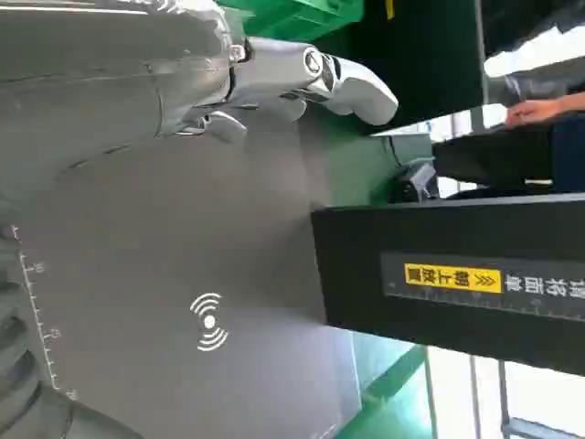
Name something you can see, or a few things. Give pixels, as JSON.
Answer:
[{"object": "platform", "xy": [180, 274]}]

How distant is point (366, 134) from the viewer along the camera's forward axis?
0.395m

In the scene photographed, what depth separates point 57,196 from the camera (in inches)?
8.09

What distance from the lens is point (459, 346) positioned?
25.0cm

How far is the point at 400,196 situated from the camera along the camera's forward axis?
0.413m
